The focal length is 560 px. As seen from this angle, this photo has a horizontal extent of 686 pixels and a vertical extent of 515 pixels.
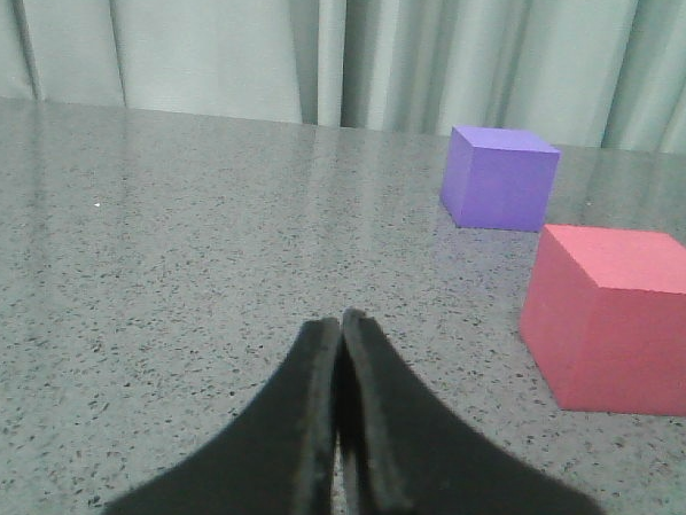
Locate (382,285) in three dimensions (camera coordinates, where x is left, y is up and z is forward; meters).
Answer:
(-0.022, -0.015, 0.318)

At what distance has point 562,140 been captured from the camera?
0.661 metres

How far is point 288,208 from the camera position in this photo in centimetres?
40.7

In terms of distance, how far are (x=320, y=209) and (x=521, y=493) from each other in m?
0.354

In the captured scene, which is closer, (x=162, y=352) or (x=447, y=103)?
(x=162, y=352)

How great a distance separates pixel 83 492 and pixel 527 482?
16.2 cm

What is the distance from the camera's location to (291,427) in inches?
3.02

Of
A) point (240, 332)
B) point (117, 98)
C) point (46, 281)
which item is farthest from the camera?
point (117, 98)

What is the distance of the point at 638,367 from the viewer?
230 millimetres

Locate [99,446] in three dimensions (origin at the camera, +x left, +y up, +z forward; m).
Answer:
(0.084, -0.065, 0.199)

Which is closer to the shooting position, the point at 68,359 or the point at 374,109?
the point at 68,359

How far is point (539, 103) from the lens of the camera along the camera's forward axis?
65.1 centimetres

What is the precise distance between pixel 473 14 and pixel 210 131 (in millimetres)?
307

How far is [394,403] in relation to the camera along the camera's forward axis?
0.278ft

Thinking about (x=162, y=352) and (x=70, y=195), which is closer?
(x=162, y=352)

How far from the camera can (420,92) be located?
0.664 metres

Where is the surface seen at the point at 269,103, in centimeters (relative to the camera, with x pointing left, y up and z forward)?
(8.3, 17.2, 62.2)

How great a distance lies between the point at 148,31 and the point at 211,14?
0.229 feet

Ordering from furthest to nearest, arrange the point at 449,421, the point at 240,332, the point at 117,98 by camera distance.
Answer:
the point at 117,98, the point at 240,332, the point at 449,421

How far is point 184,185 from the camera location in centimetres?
42.9

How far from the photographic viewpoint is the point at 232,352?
0.251 metres

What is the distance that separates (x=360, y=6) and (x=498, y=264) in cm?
38.1

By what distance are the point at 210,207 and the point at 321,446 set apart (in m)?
0.334
